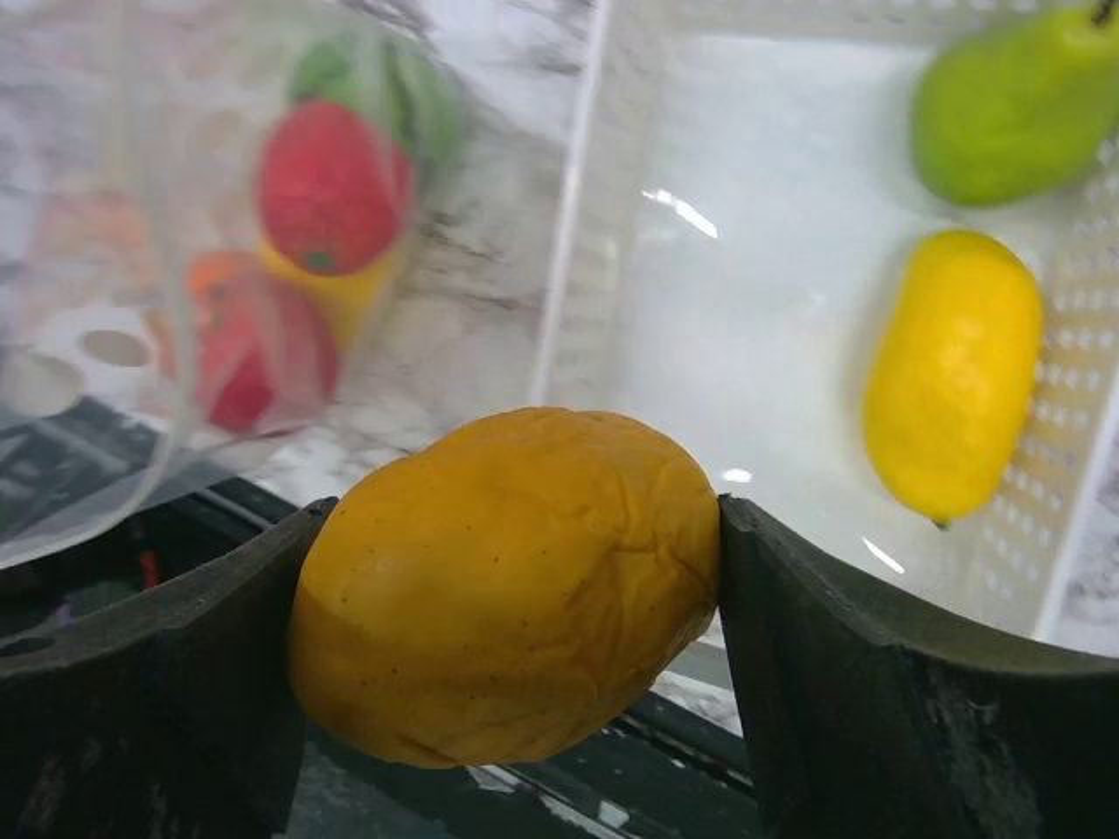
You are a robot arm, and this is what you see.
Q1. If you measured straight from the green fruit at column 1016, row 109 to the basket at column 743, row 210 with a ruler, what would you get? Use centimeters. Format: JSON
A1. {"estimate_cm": 12.2}

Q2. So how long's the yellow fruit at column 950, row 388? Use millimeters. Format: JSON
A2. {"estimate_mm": 112}

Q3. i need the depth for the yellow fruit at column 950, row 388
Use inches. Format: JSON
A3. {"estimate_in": 10.5}

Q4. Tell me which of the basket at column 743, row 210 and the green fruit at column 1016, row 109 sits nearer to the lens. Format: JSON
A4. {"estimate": "green fruit"}

